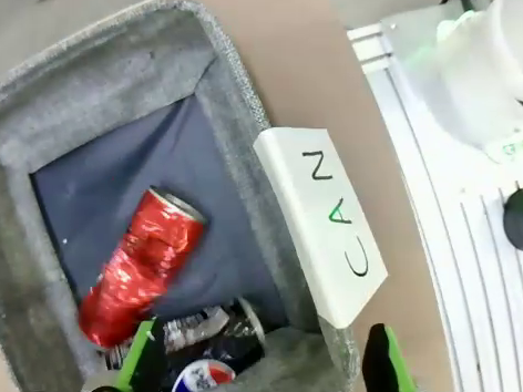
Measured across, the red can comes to 5 cm.
